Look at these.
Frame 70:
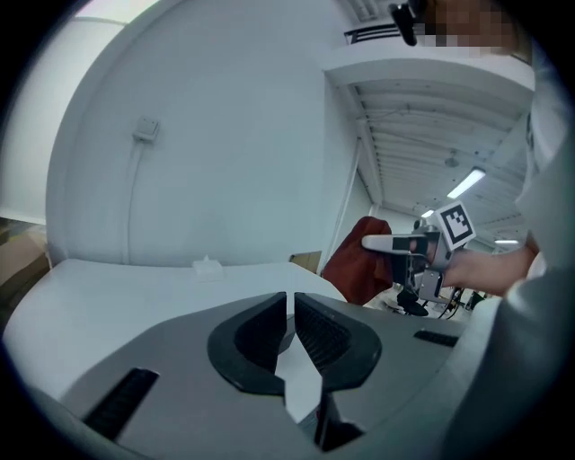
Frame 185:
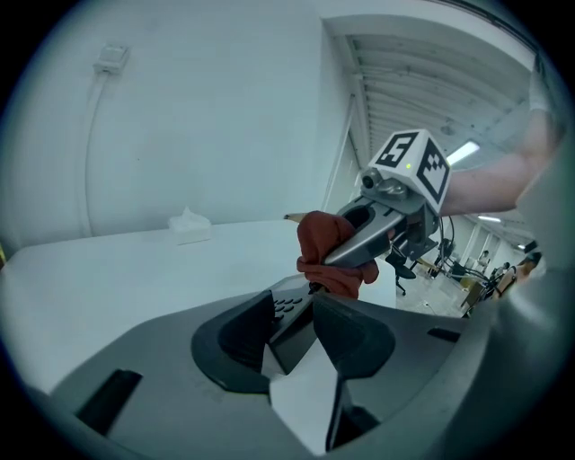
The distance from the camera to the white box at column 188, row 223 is 31 centimetres.
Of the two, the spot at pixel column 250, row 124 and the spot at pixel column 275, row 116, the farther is the spot at pixel column 275, row 116.
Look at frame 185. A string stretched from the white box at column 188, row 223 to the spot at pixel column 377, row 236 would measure 40 centimetres.
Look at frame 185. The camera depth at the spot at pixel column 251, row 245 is 40 centimetres.
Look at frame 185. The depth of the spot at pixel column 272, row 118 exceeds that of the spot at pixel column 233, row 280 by 32 centimetres.
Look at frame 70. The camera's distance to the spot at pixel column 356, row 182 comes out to 250 centimetres.
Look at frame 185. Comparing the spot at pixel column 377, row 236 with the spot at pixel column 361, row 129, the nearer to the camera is the spot at pixel column 377, row 236.
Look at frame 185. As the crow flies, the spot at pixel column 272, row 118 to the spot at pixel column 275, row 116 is 3 centimetres.
